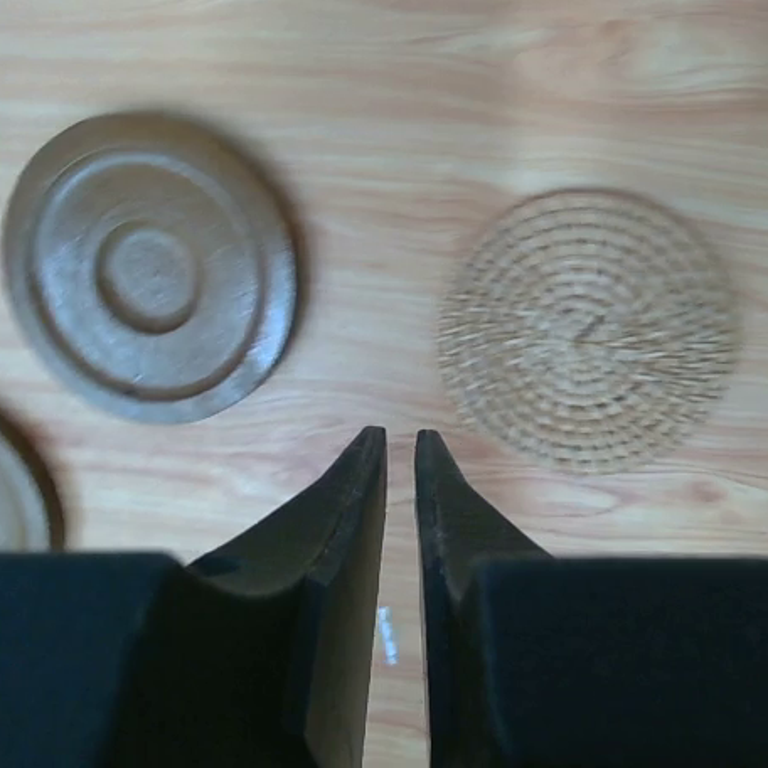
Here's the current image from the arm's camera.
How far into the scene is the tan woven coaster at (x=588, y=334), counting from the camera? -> 22.6 centimeters
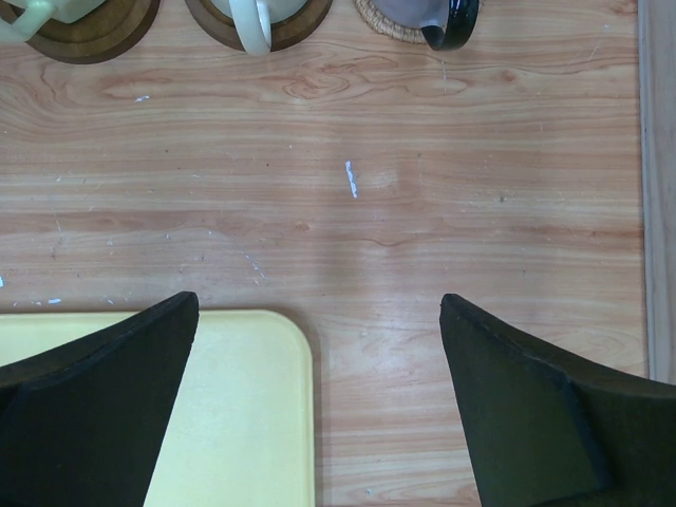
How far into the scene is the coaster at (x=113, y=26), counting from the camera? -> 27.6 centimeters
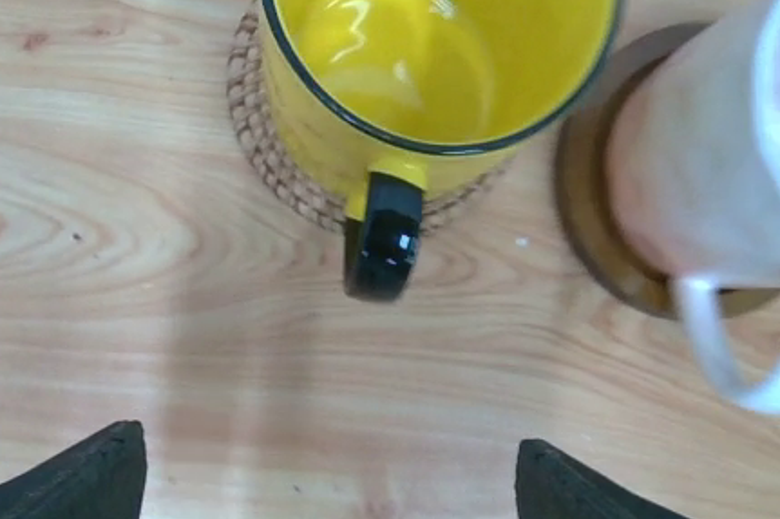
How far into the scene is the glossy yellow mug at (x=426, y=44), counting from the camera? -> 24.9 centimeters
